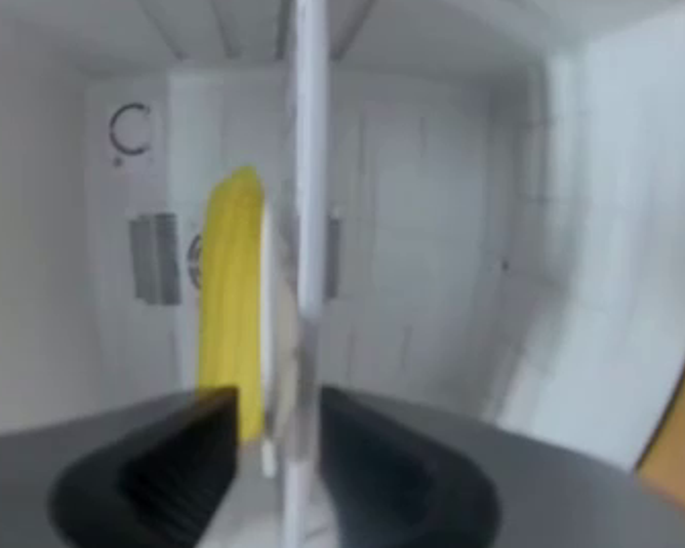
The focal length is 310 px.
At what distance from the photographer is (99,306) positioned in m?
0.23

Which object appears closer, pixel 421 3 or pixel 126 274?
pixel 421 3

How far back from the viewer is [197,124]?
21.6 cm

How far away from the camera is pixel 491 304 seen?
12.19 inches

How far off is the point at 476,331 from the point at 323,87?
0.30 metres

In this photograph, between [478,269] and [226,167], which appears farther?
[478,269]

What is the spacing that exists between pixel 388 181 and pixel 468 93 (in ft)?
0.39

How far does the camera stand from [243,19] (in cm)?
14.1

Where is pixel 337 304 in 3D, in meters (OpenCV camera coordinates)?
(-0.004, 0.029, 0.289)

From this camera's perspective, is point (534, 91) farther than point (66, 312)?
Yes

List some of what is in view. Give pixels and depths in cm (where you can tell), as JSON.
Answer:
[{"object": "corn", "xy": [230, 290], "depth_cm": 12.6}, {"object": "plate", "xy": [306, 132]}]

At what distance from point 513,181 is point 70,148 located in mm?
382

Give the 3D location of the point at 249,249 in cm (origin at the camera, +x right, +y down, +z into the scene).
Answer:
(-3.9, -1.0, 12.5)

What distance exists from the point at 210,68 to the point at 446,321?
1.060 ft

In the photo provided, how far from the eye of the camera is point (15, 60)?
0.304ft

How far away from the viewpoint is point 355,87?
238 mm

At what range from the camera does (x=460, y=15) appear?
0.15 m

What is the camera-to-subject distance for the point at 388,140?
0.26 meters
